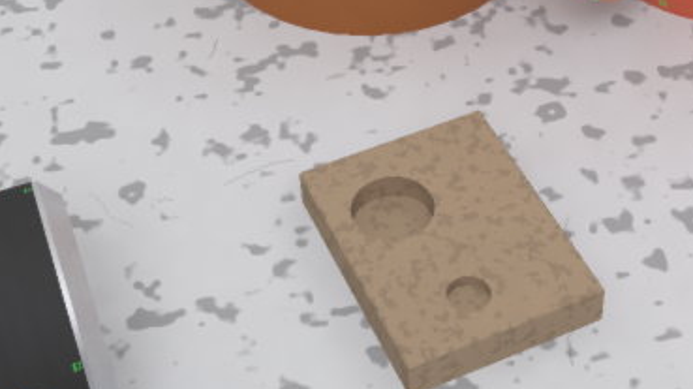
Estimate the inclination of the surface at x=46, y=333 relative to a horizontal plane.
about 45°
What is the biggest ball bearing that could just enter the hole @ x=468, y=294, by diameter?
about 0.01 metres
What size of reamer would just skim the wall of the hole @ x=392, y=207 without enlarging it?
about 0.02 metres
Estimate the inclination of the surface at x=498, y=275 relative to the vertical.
about 89°
